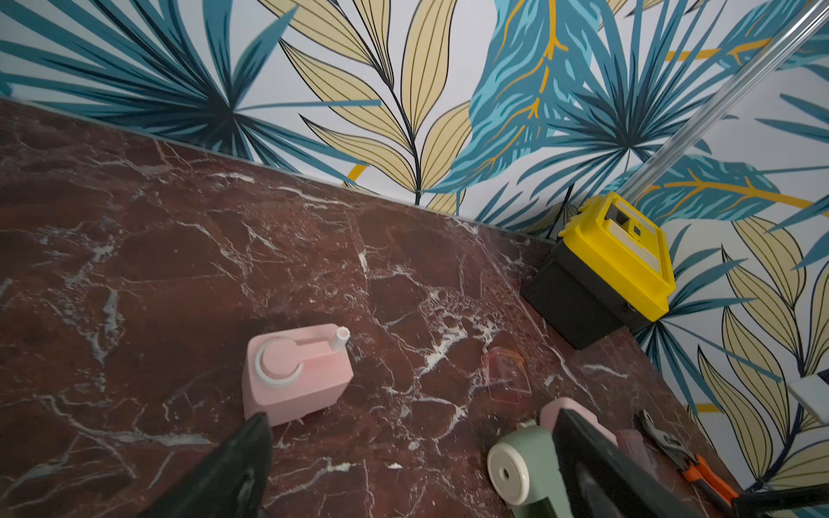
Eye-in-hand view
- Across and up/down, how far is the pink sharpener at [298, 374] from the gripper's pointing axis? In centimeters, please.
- Left by 9.0 cm, then down by 8.9 cm
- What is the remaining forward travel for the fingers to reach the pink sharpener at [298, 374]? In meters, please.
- Roughly 0.100 m
